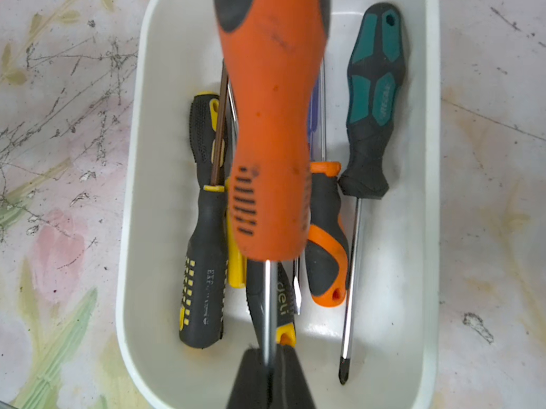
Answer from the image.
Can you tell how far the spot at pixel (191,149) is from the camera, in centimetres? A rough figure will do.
about 25 cm
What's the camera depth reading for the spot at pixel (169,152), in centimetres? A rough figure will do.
about 23 cm
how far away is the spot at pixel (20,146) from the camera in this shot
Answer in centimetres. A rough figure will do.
about 32 cm
